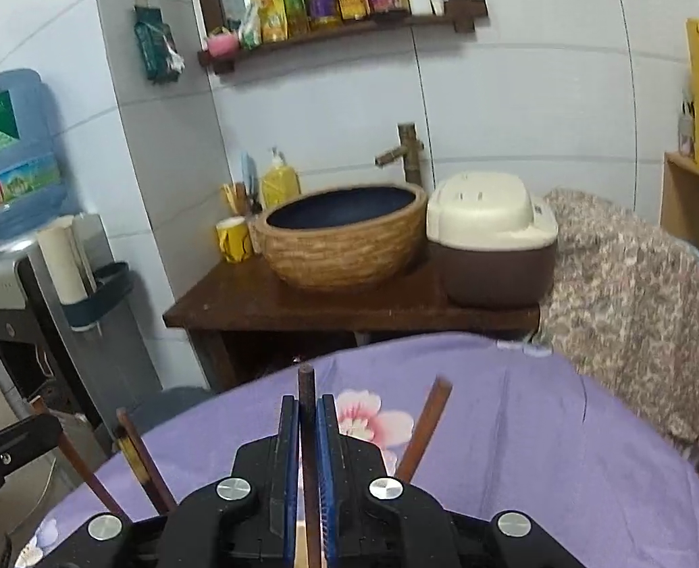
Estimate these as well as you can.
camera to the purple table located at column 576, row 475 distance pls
14.2 inches
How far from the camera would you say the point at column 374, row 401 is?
20.7 inches
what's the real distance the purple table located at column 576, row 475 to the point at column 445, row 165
34.0 inches
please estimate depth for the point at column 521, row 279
25.5 inches
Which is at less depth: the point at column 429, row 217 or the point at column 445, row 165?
the point at column 429, row 217
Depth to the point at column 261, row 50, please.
37.2 inches
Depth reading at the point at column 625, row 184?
37.3 inches
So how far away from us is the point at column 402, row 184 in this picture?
38.5 inches
